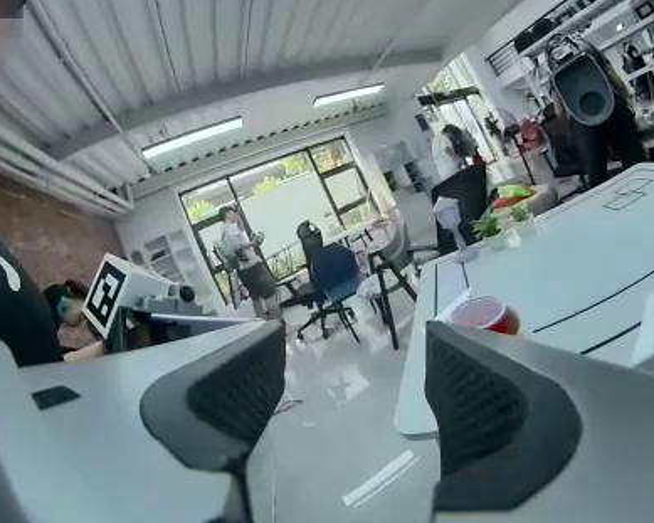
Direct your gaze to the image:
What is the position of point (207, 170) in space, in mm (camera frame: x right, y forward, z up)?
(-1973, 3764, 1398)

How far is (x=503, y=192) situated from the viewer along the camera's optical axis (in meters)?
2.535

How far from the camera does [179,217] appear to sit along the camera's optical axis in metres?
3.693

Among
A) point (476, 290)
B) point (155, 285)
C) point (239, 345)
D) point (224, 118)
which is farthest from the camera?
point (224, 118)

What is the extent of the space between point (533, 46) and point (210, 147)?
15.611 feet

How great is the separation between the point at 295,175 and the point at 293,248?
3.821 ft

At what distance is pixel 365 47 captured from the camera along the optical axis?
2491 millimetres

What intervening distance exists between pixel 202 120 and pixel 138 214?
6.258 ft

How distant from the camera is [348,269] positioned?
242.8 cm

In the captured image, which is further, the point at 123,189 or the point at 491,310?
the point at 123,189

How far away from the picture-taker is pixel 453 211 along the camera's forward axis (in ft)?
2.025

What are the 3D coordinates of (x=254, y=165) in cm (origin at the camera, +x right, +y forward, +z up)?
(-119.7, 383.9, 150.8)

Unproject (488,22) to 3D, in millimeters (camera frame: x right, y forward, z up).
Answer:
(2375, 2214, 3364)

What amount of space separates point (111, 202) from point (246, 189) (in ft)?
6.512

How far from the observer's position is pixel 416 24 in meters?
2.149

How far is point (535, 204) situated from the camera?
6.899 feet

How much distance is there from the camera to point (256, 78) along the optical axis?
7.578 ft

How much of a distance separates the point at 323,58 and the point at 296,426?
3.590m

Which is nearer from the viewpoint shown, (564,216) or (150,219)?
(564,216)

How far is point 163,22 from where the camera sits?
117.2 cm

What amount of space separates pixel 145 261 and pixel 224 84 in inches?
111.08

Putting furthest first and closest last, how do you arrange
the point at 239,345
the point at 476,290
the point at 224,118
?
1. the point at 224,118
2. the point at 476,290
3. the point at 239,345

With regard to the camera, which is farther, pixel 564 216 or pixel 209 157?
pixel 209 157
